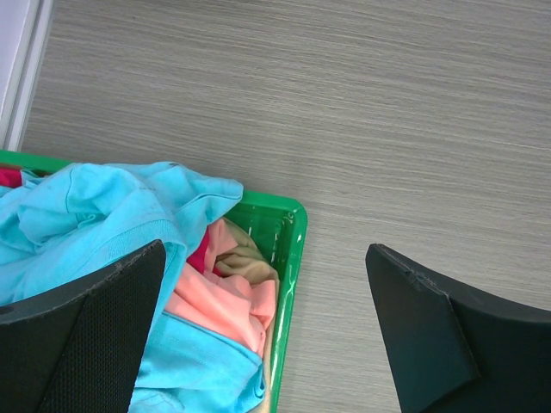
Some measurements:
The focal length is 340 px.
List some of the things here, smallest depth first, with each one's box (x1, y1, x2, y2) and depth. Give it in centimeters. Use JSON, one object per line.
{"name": "light blue cloth", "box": [129, 313, 264, 413], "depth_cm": 22.0}
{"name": "pink cloth", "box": [165, 219, 276, 356], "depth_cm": 24.4}
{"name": "red cloth", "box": [187, 230, 220, 276], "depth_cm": 26.3}
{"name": "light blue cloth", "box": [0, 163, 243, 389], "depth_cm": 27.4}
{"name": "red cloth", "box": [0, 167, 22, 188], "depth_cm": 30.7}
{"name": "beige cloth", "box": [215, 219, 279, 413], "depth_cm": 30.7}
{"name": "green plastic basket", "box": [0, 151, 307, 412], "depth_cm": 34.0}
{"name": "white plastic container", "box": [0, 0, 55, 151], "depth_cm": 37.2}

